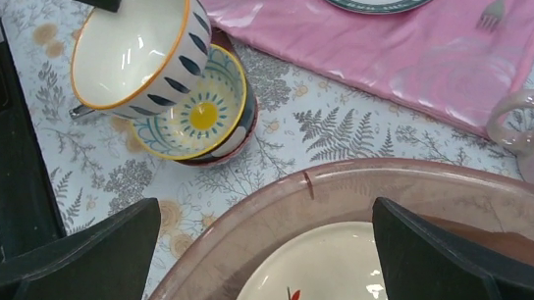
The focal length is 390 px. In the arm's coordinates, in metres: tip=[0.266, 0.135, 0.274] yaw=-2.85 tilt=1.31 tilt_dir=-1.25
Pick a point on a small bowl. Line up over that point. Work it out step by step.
Small bowl: at (140, 56)
Going straight down, the gripper lands at: (293, 277)
Gap right in the picture ≈ -0.108 m
Gap up in the picture ≈ 0.151 m
Picture right, in the arm's axes = (cos(yaw), sin(yaw)) = (cos(-2.85), sin(-2.85)) = (-0.958, -0.287)
Picture up, in the arm's axes = (-sin(yaw), cos(yaw)) = (0.287, -0.958)
Move = gap right * picture right + gap up * picture up = -0.108 * (-0.958, -0.287) + 0.151 * (0.287, -0.958) = (0.147, -0.114) m
New position = tip + move = (0.266, 0.135) + (0.147, -0.114) = (0.413, 0.021) m
Distance to move = sqrt(0.147^2 + (-0.114)^2) = 0.186 m
Lined up before moving (within 0.02 m)? 0.186 >= 0.02, so no
